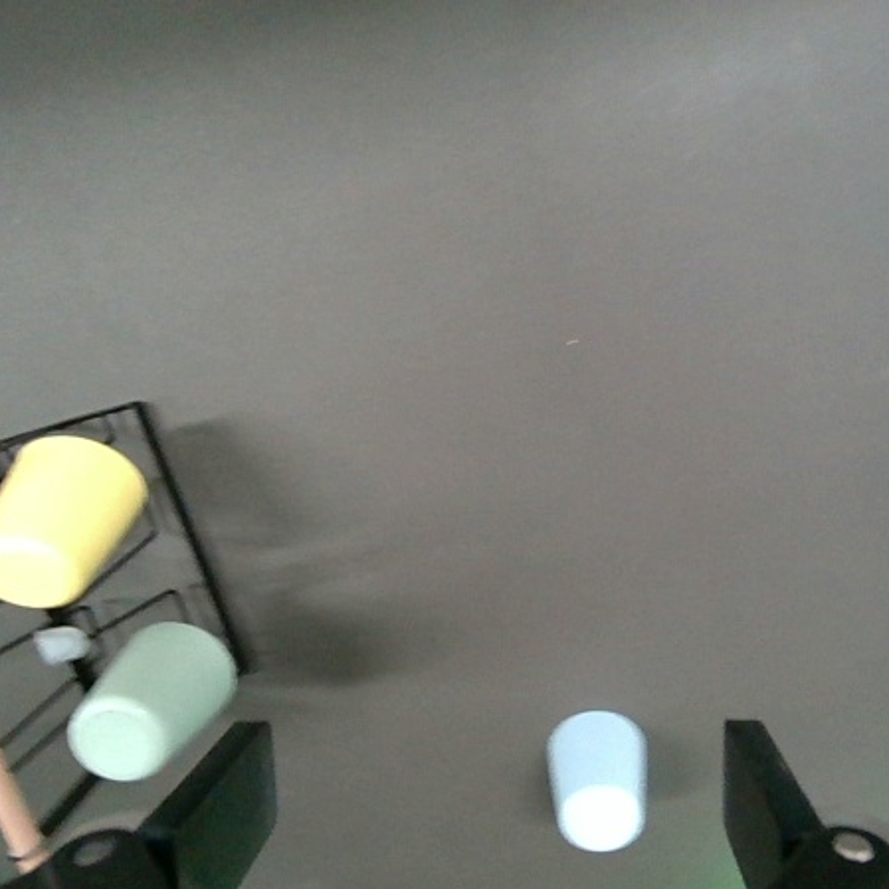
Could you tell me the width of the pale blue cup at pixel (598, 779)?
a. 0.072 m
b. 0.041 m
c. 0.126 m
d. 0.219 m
a

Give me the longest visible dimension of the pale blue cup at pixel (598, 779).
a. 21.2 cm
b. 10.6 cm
b

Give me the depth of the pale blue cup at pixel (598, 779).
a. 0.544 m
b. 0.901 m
a

